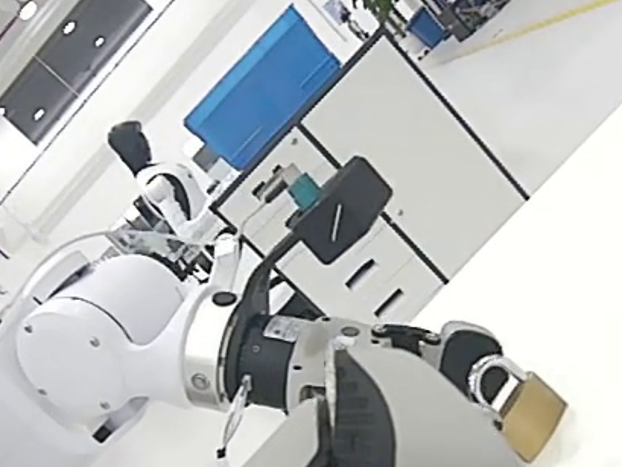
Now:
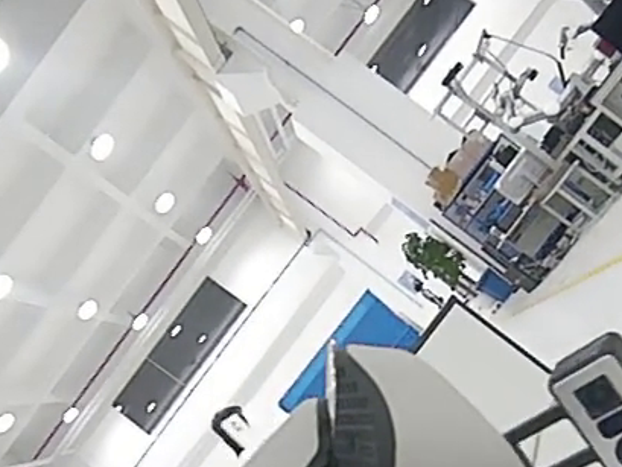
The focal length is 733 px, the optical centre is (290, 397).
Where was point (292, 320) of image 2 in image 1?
[203, 33]
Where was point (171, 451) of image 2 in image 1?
[60, 166]
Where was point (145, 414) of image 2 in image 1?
[31, 121]
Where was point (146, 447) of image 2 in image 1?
[33, 159]
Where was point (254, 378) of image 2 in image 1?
[157, 94]
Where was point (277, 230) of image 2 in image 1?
out of view
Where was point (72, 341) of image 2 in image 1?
out of view
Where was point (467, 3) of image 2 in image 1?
out of view
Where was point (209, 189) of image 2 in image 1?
out of view
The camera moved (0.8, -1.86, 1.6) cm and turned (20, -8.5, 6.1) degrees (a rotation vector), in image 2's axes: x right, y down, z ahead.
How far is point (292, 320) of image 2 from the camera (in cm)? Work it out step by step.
In image 1: (203, 33)
Lens distortion: small
Corrected for the turn = (203, 33) rotated by (-20, 8.5, -6.1) degrees = (295, 321)
Disparity in x = 295 - 292 = 3 px, too small to triangulate
Estimated depth ≈ 647.6 cm
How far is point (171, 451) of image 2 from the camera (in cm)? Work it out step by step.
In image 1: (60, 166)
Lens distortion: small
Corrected for the turn = (60, 166) rotated by (-20, 8.5, -6.1) degrees = (174, 450)
Disparity in x = 174 - 171 = 3 px, too small to triangulate
Estimated depth ≈ 645.5 cm
